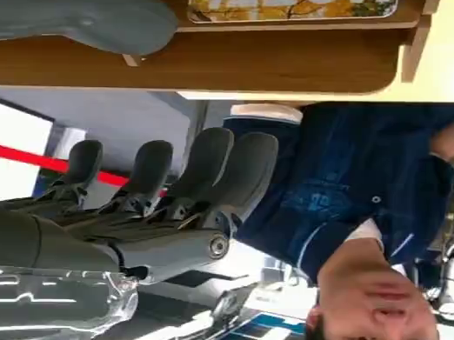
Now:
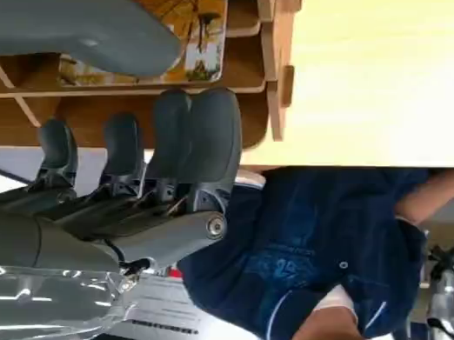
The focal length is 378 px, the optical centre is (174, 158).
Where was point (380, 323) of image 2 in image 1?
[404, 252]
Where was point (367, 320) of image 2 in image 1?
[393, 249]
